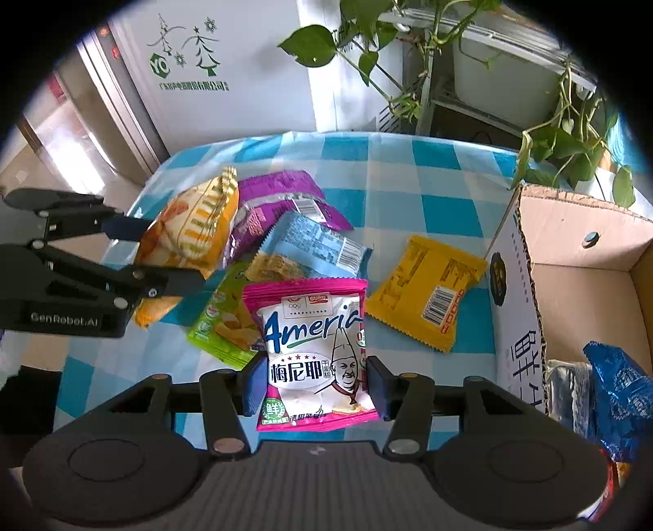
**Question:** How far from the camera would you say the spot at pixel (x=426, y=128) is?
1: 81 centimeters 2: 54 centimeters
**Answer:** 2

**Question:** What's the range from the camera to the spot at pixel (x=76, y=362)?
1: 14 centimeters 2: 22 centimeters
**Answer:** 2

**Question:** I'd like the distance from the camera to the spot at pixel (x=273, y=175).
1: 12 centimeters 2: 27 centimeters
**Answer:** 2

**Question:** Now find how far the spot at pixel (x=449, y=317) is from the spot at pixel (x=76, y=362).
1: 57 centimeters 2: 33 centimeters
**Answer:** 2

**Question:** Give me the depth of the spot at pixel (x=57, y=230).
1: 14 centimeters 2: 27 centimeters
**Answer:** 1

